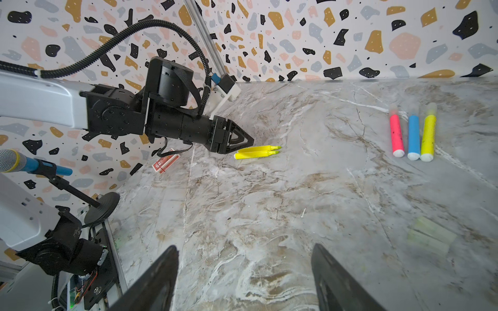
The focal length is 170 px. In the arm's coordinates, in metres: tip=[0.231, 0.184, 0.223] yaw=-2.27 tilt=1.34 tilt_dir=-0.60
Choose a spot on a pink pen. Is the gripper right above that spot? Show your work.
Pink pen: at (396, 136)
Going straight down, the gripper lands: below the image
Gap right in the image ≈ 0.228 m
Gap up in the image ≈ 0.219 m
Image right, in the arm's axes = (cos(yaw), sin(yaw)) = (cos(-2.27), sin(-2.27)) = (-0.644, -0.765)
Image up, in the arm's axes = (-sin(yaw), cos(yaw)) = (0.765, -0.644)
Move = gap right · image right + gap up · image up = 0.228 · (-0.644, -0.765) + 0.219 · (0.765, -0.644) = (0.021, -0.315) m
Target = tip + move = (0.231, 0.184) + (0.021, -0.315) = (0.252, -0.131) m
Distance to move = √(0.021² + (-0.315)²) = 0.316 m
Lined up (within 0.02 m)? 0.316 ≥ 0.02, so no
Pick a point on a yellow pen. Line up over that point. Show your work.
Yellow pen: at (263, 153)
Going straight down, the gripper lands: below the image
Gap right in the image ≈ -0.023 m
Gap up in the image ≈ 0.292 m
Image right, in the arm's axes = (cos(yaw), sin(yaw)) = (cos(-2.27), sin(-2.27)) = (-0.644, -0.765)
Image up, in the arm's axes = (-sin(yaw), cos(yaw)) = (0.765, -0.644)
Move = gap right · image right + gap up · image up = -0.023 · (-0.644, -0.765) + 0.292 · (0.765, -0.644) = (0.238, -0.170) m
Target = tip + move = (0.231, 0.184) + (0.238, -0.170) = (0.469, 0.014) m
Distance to move = √(0.238² + (-0.170)²) = 0.292 m
Lined up before moving (within 0.02 m)? 0.292 ≥ 0.02, so no
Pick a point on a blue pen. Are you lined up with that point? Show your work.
Blue pen: at (414, 127)
Going straight down, the gripper lands: below the image
Gap right in the image ≈ 0.260 m
Gap up in the image ≈ 0.227 m
Image right, in the arm's axes = (cos(yaw), sin(yaw)) = (cos(-2.27), sin(-2.27)) = (-0.644, -0.765)
Image up, in the arm's axes = (-sin(yaw), cos(yaw)) = (0.765, -0.644)
Move = gap right · image right + gap up · image up = 0.260 · (-0.644, -0.765) + 0.227 · (0.765, -0.644) = (0.006, -0.345) m
Target = tip + move = (0.231, 0.184) + (0.006, -0.345) = (0.237, -0.161) m
Distance to move = √(0.006² + (-0.345)²) = 0.345 m
Lined up (within 0.02 m)? 0.345 ≥ 0.02, so no
